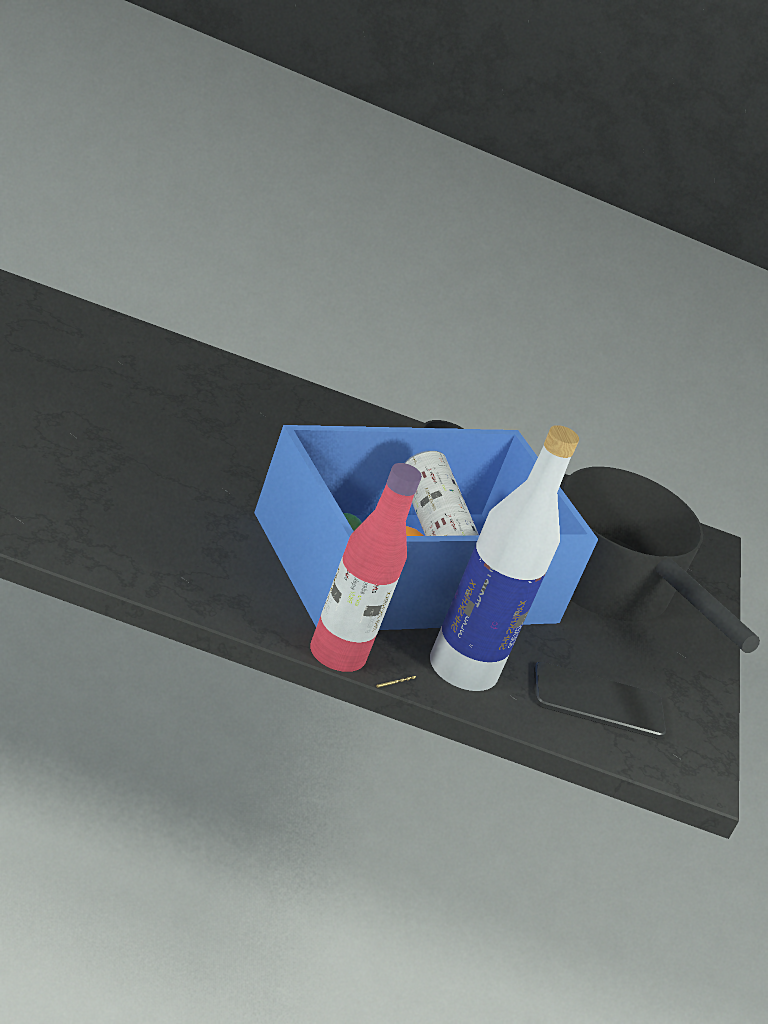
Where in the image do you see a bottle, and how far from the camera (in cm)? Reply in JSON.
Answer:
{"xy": [504, 573], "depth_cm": 183.1}

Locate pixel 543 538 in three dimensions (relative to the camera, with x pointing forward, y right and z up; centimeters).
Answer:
(181.5, 15.6, -2.6)

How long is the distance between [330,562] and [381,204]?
295.2 centimetres

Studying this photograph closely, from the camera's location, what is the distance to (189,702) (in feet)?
9.767

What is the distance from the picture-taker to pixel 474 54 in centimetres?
509.2

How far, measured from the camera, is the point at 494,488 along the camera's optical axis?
2162 mm

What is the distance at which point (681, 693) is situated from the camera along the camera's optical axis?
2.024 meters

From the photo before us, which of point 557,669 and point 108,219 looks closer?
point 557,669

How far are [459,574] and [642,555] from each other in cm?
23.1

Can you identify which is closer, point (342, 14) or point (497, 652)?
point (497, 652)

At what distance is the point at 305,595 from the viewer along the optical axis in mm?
1943

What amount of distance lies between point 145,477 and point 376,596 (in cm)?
35.9

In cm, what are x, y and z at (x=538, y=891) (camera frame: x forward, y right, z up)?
(287.1, 23.9, -58.8)

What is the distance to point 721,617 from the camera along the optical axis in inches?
77.17

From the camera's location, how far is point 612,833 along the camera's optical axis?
9.955 ft

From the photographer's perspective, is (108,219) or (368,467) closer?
(368,467)

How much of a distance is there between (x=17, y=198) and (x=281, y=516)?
7.838ft

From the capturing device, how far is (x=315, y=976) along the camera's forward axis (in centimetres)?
259.6
